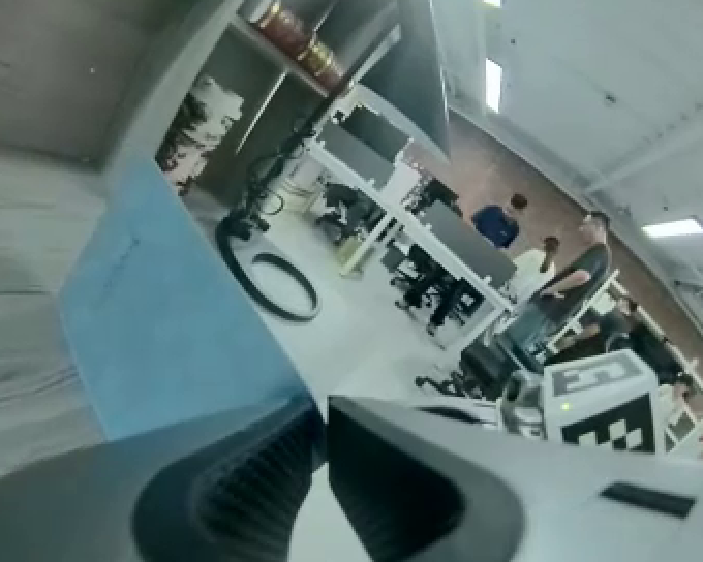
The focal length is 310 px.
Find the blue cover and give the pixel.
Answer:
[172,306]

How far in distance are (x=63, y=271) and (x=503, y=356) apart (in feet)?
7.527

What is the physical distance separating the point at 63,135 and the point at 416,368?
2344mm

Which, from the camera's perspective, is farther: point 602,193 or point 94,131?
point 602,193

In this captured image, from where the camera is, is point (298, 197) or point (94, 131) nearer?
point (94, 131)

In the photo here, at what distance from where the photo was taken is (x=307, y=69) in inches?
14.17

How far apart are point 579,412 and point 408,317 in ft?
9.650

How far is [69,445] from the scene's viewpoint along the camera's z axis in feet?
0.457

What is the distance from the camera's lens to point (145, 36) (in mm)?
279

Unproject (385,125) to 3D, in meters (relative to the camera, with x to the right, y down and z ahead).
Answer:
(0.308, -1.307, 2.428)

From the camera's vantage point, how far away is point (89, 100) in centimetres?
28.7

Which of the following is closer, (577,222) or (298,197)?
(298,197)

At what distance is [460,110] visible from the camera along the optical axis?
439.6cm

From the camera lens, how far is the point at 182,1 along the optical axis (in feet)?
0.863

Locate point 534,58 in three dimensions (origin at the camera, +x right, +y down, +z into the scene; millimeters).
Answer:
(1954, -2216, 2537)

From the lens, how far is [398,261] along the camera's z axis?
369.9 cm

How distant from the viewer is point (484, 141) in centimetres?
437.6

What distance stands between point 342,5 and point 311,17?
0.061m
